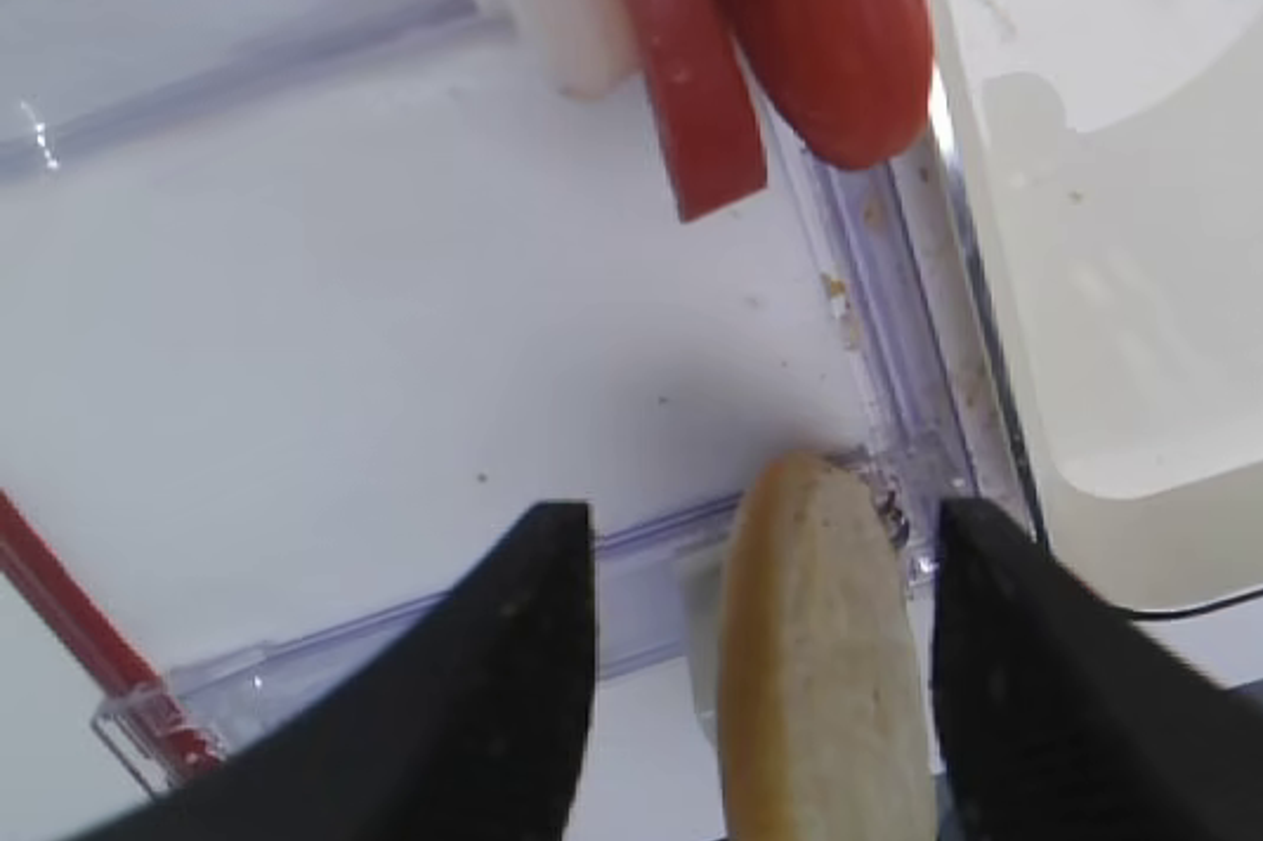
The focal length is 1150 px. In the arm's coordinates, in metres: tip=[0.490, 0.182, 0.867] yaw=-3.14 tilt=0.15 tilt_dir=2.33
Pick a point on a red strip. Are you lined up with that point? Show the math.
Red strip: at (29, 561)
Spot straight below the gripper: (705, 232)
Error right in the image ≈ -0.129 m
Error up in the image ≈ -0.062 m
Image right, in the arm's axes = (cos(yaw), sin(yaw)) = (cos(-3.14), sin(-3.14)) = (-1.000, -0.002)
Image up, in the arm's axes = (-sin(yaw), cos(yaw)) = (0.002, -1.000)
Move = error right × image right + error up × image up = -0.129 × (-1.000, -0.002) + (-0.062) × (0.002, -1.000) = (0.129, 0.062) m
New position = tip + move = (0.490, 0.182) + (0.129, 0.062) = (0.619, 0.244) m
Length of the move = √(0.129² + 0.062²) = 0.143 m
Lined up (within 0.02 m)? 0.143 ≥ 0.02, so no
